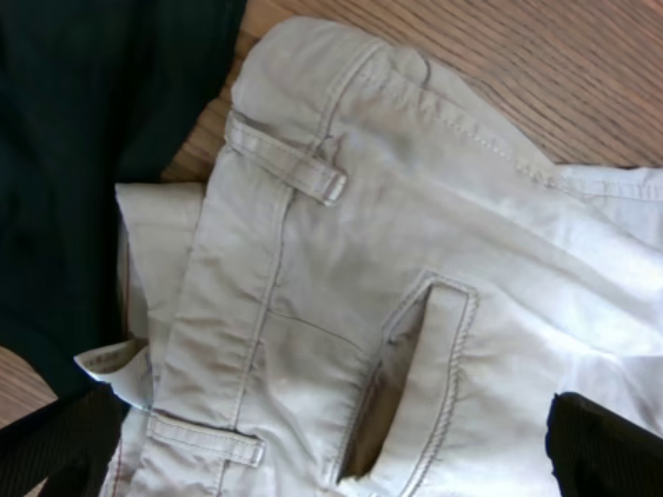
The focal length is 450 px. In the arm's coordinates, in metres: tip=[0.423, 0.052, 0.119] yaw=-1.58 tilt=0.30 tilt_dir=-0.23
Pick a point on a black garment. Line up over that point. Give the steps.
Black garment: pixel (54, 90)
Spot straight below the gripper: (319, 287)
Error right in the image ≈ -0.099 m
Error up in the image ≈ 0.078 m
Image right, in the arm's axes = (cos(yaw), sin(yaw)) = (cos(-1.58), sin(-1.58)) = (-0.009, -1.000)
Image up, in the arm's axes = (-sin(yaw), cos(yaw)) = (1.000, -0.009)
Move = error right · image right + error up · image up = -0.099 · (-0.009, -1.000) + 0.078 · (1.000, -0.009) = (0.079, 0.098) m
New position = tip + move = (0.423, 0.052) + (0.079, 0.098) = (0.502, 0.150) m
Distance to move = √(0.079² + 0.098²) = 0.126 m
Lined up already (within 0.02 m)? 0.126 ≥ 0.02, so no
